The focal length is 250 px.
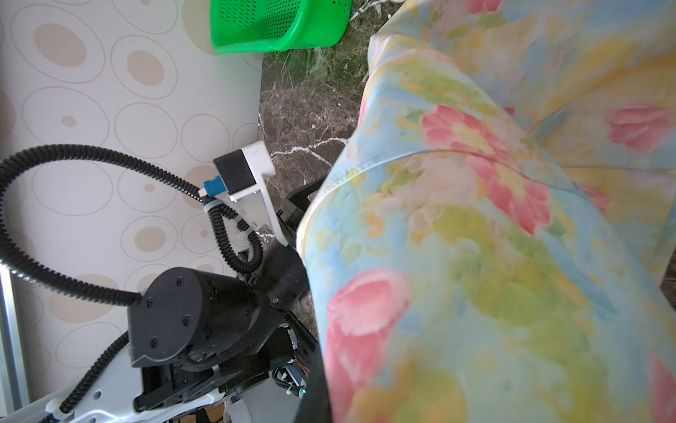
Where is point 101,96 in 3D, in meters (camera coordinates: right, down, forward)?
(-0.438, -0.200, 0.459)

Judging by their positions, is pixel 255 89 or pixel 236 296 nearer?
pixel 236 296

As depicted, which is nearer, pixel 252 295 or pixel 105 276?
pixel 252 295

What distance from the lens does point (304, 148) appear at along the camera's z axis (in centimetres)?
45.6

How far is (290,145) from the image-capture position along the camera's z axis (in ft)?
1.610

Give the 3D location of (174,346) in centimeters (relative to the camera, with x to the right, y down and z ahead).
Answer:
(-10.5, 8.1, 16.0)

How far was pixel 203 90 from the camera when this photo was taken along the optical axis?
0.562 m

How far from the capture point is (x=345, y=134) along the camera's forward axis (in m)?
0.377

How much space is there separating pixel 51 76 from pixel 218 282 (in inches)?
20.43

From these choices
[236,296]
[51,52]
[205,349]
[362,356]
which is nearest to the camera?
[362,356]

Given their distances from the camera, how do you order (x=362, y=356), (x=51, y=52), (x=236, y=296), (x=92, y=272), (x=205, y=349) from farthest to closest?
(x=92, y=272)
(x=51, y=52)
(x=236, y=296)
(x=205, y=349)
(x=362, y=356)

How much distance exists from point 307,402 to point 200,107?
646mm

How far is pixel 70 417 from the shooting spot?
0.208 metres

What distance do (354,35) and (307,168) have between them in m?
0.206

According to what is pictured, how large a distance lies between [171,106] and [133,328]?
1.661 feet

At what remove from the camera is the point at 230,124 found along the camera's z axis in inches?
24.32

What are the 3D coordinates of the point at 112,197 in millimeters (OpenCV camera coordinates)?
(-461, -26, 508)

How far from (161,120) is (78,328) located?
44.7 centimetres

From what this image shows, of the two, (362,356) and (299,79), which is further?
(299,79)

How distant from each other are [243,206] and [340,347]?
0.591ft

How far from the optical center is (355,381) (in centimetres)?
6.6

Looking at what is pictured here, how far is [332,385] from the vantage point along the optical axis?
0.069 meters

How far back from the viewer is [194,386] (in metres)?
0.222
